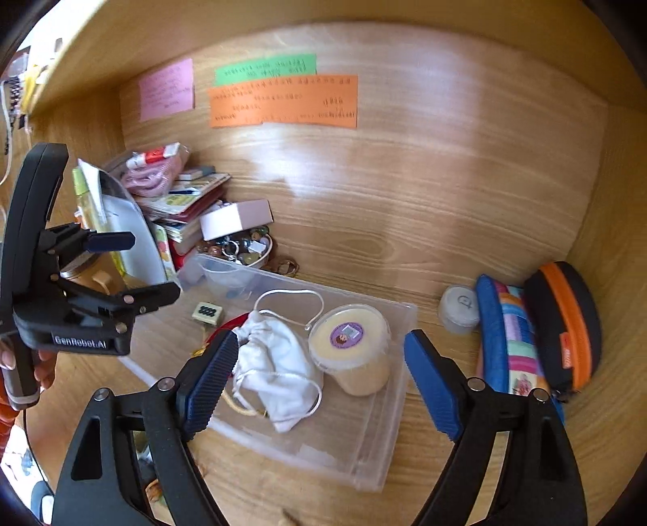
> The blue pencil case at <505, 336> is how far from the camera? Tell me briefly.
Its depth is about 19.7 cm.
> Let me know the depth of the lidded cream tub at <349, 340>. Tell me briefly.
It's roughly 19.5 cm from the lens.
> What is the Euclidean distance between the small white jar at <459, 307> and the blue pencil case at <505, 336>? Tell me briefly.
Around 8.8 cm, point to point.
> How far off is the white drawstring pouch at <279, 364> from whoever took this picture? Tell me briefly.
Roughly 20.0 cm from the viewpoint.
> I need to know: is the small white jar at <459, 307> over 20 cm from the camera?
yes
